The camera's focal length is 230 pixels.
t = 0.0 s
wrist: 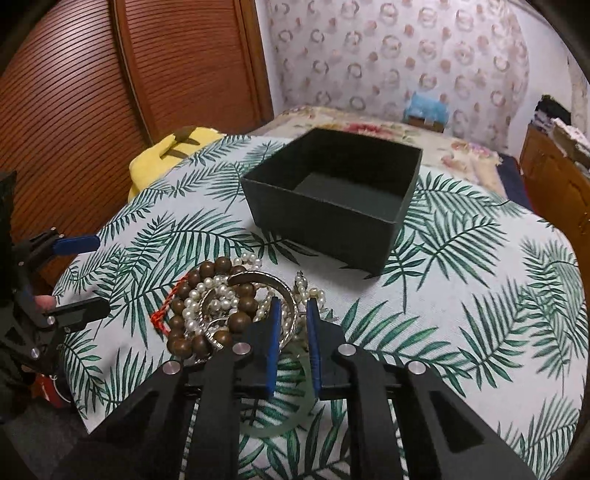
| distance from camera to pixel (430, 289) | 152 mm |
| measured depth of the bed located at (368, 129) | 1049 mm |
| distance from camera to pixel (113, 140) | 577 mm |
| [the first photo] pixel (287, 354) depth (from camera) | 139 mm |
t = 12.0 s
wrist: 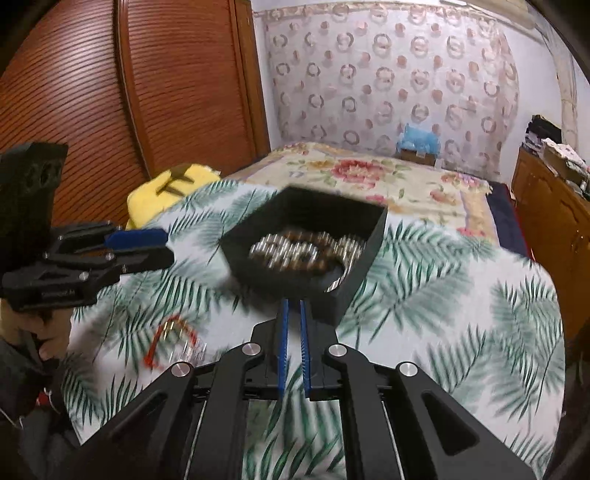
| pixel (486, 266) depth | 207 mm |
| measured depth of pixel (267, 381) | 68 mm |
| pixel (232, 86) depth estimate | 1006 mm |
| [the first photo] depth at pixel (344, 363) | 71 mm |
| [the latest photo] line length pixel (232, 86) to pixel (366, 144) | 1330 mm |
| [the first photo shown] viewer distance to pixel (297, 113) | 1213 mm |
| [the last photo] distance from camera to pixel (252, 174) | 1031 mm |
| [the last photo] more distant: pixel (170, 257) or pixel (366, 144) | pixel (366, 144) |
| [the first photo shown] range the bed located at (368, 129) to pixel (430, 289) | 1159 mm |
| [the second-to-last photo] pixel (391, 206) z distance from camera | 215 mm |
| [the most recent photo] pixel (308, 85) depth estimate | 1714 mm |
